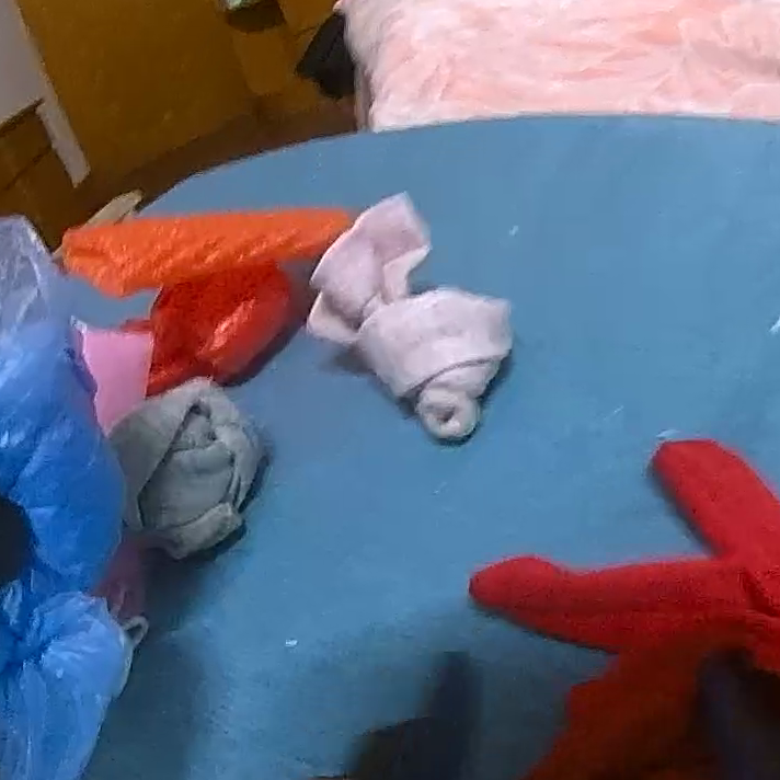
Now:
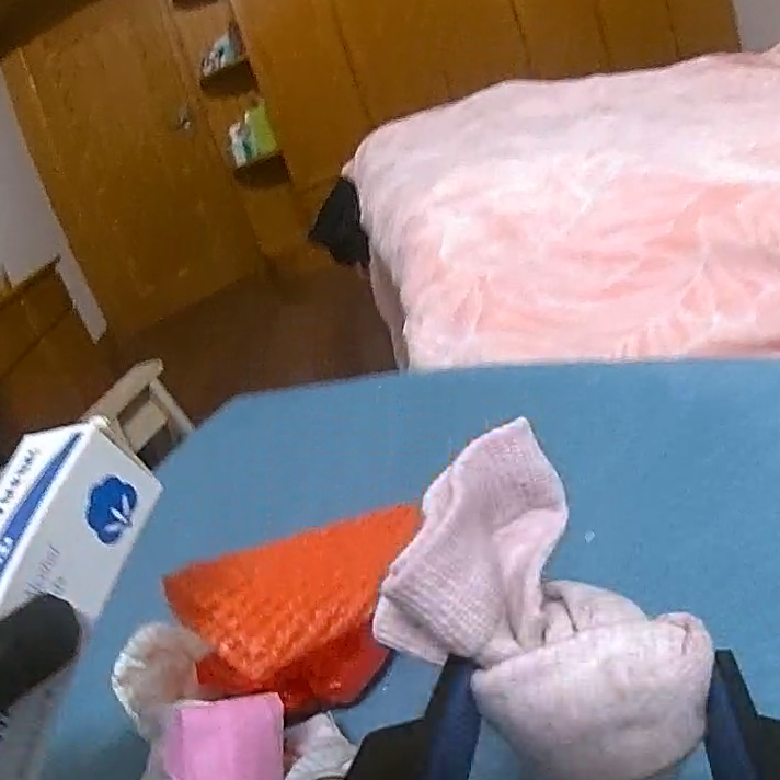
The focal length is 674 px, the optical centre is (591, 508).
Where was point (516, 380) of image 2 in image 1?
[468, 127]
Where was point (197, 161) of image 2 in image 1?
[189, 7]
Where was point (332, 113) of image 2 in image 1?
out of view
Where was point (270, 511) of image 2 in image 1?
hidden
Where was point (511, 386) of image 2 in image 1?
[462, 131]
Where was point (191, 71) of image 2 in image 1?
out of view
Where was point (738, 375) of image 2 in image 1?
[696, 121]
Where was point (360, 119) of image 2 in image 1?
out of view
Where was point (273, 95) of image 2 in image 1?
out of view
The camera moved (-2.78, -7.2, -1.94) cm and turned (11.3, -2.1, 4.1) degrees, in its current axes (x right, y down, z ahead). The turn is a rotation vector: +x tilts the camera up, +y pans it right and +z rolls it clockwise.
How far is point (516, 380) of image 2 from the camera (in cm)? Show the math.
In image 1: (468, 127)
Lens distortion: too large to triangulate
Estimated depth ≈ 42.3 cm
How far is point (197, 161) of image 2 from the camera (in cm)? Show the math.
In image 1: (189, 7)
Lens distortion: too large to triangulate
Estimated depth ≈ 262.6 cm
